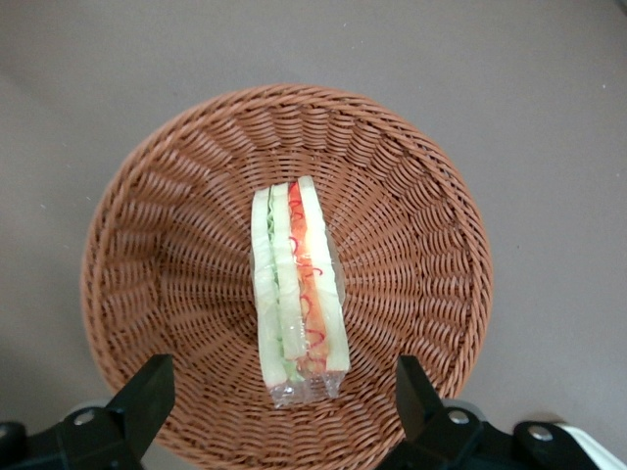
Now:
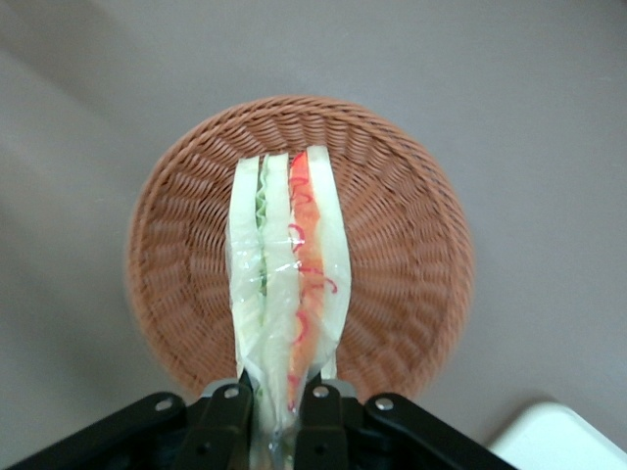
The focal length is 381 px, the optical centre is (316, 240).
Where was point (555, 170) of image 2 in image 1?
[558, 178]
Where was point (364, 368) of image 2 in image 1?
[369, 399]
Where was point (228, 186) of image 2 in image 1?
[210, 191]
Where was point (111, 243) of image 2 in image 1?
[57, 260]
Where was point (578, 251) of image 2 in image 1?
[581, 261]
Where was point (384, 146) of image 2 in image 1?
[396, 145]
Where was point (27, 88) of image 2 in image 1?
out of view
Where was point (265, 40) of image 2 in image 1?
[254, 26]
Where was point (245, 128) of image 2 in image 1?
[235, 122]
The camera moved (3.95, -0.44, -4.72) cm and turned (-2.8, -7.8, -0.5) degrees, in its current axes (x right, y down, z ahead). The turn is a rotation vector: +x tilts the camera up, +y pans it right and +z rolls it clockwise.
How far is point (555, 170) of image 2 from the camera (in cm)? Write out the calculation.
In image 1: (558, 178)
Lens distortion: small
With the camera's turn undone = (558, 178) rotated by (2.8, 7.8, 0.5) degrees = (642, 154)
Disparity in x = 642 − 555 = 87 px
Pixels from centre = 642 − 316 = 326 px
Depth = (focal length × move right − pixels from centre × move ahead) ÷ disparity = (381 × 3.95 − 326 × (-4.72)) ÷ 87 = (1504.95 − (-1538.72)) ÷ 87 = 3043.67 ÷ 87 = 35.0 cm
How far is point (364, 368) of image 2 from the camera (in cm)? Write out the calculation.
In image 1: (369, 399)
Lens distortion: small
With the camera's turn undone = (369, 399) rotated by (2.8, 7.8, 0.5) degrees = (420, 382)
Disparity in x = 420 − 364 = 56 px
Pixels from centre = 420 − 316 = 104 px
Depth = (focal length × move right − pixels from centre × move ahead) ÷ disparity = (381 × 3.95 − 104 × (-4.72)) ÷ 56 = (1504.95 − (-490.88)) ÷ 56 = 1995.83 ÷ 56 = 35.6 cm
